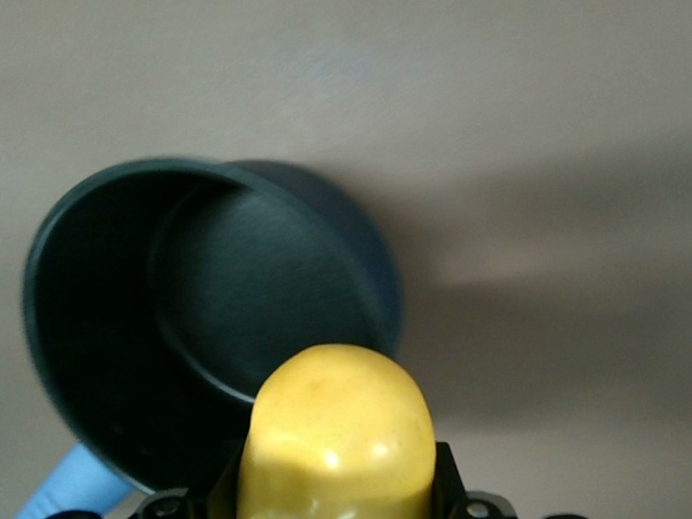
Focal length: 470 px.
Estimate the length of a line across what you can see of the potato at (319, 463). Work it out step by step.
Physical size ≈ 5.6 cm
Endpoints: (241, 461), (434, 467)
Size in pixels = √((434 - 241)² + (467 - 461)²) = 193 px
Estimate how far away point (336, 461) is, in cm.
11.9
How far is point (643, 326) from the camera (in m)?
0.239
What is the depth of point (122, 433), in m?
0.251
